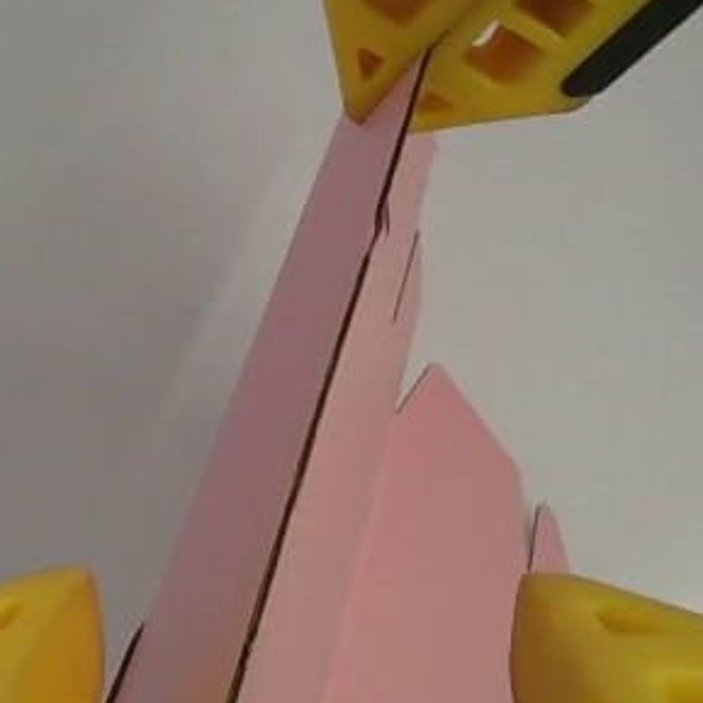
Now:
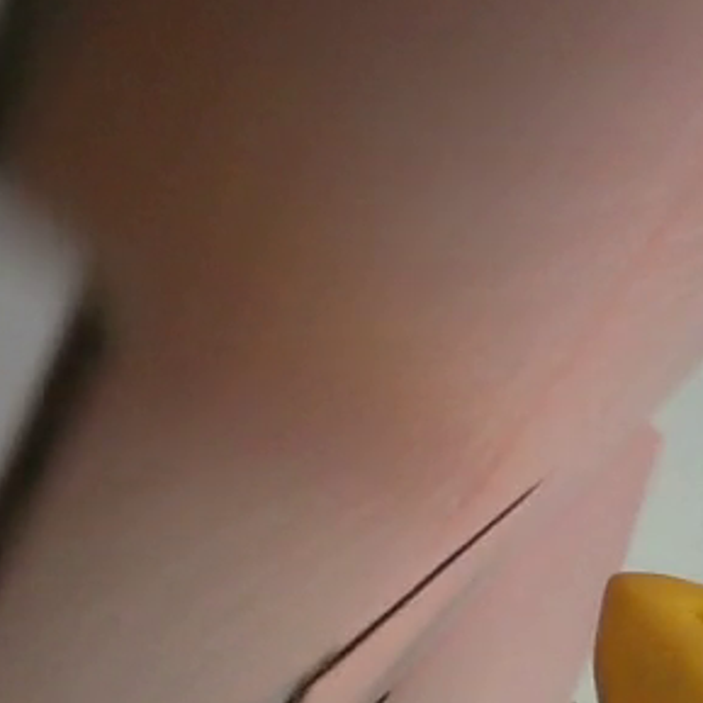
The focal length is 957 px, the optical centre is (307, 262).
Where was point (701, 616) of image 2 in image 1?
on the gripper
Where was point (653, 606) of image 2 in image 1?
on the gripper
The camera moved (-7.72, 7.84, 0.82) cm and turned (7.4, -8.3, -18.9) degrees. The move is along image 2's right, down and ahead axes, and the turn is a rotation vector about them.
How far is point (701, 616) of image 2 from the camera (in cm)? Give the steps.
In image 1: it moves with the camera, so can't triangulate
Depth ≈ 8.0 cm
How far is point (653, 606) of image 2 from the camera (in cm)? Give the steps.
In image 1: it moves with the camera, so can't triangulate
Depth ≈ 8.1 cm
